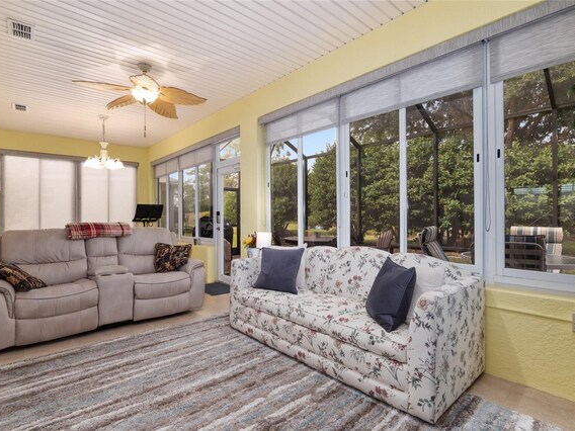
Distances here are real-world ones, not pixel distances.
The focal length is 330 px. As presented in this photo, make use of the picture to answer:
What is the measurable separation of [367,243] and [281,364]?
1.46 m

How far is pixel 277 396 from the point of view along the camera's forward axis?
82.2 inches

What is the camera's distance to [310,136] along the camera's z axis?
3.92m

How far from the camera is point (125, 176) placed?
25.1 feet

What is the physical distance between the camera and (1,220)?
6.13 m

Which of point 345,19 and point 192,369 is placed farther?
point 345,19

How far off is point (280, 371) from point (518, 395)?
1546 millimetres

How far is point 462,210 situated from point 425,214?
29 cm

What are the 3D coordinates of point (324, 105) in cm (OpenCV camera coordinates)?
(41, -122, 368)

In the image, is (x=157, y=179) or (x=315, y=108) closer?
(x=315, y=108)

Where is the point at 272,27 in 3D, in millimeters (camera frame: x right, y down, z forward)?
(-137, -1738, 3053)

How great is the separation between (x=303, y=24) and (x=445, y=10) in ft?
3.87

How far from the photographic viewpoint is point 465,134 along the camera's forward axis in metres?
2.60

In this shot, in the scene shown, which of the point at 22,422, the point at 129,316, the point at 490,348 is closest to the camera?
the point at 22,422

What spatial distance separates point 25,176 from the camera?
20.9 ft

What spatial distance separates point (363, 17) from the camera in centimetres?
292

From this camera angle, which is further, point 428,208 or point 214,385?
point 428,208

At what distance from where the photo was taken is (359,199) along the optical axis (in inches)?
132

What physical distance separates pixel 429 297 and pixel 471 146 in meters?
1.37

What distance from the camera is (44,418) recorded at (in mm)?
1858

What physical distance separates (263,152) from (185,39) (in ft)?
5.68

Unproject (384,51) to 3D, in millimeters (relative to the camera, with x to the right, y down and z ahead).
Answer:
(880, -1500, 3022)

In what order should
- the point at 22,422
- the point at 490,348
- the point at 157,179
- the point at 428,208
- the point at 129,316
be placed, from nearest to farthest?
the point at 22,422
the point at 490,348
the point at 428,208
the point at 129,316
the point at 157,179
